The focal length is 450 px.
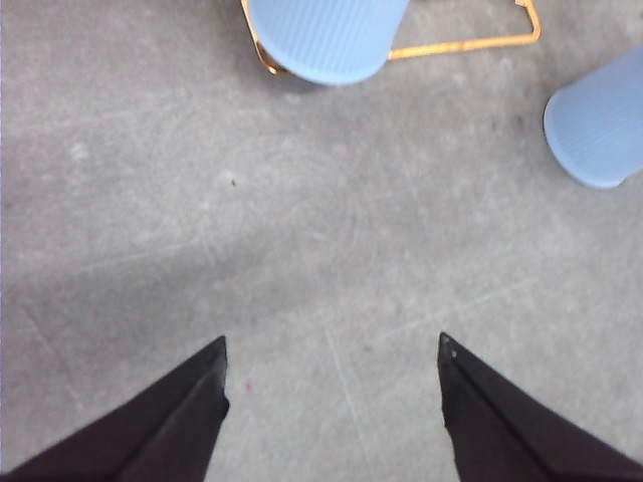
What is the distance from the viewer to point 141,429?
8.0cm

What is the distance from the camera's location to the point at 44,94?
0.817 ft

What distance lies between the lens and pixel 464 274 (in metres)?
0.29

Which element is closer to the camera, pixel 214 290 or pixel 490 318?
pixel 214 290

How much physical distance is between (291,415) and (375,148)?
17.1 cm

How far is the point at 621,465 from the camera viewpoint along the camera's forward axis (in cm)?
7.1

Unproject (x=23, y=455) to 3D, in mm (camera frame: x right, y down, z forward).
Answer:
(-140, 97, 205)

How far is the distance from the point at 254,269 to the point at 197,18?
0.16 meters

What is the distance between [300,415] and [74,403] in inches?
4.30

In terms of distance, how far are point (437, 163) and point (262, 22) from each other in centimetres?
14.3

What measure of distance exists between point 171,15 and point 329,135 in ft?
0.40

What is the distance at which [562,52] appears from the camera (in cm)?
37.3

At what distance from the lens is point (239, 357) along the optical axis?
0.24 metres

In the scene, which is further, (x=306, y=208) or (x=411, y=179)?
(x=411, y=179)

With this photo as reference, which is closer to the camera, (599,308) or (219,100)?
(219,100)

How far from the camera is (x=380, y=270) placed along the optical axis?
279mm

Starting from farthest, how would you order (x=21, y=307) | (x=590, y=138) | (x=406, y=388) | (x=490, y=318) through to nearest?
(x=590, y=138) → (x=490, y=318) → (x=406, y=388) → (x=21, y=307)

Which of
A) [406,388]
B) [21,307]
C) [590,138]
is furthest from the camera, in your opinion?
[590,138]

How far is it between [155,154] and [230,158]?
4.1 centimetres

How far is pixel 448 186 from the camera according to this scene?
309 mm

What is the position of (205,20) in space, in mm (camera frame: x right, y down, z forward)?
(-81, -138, 288)

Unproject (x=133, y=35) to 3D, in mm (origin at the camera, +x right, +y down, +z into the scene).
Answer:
(-119, -122, 272)

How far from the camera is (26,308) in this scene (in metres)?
0.22
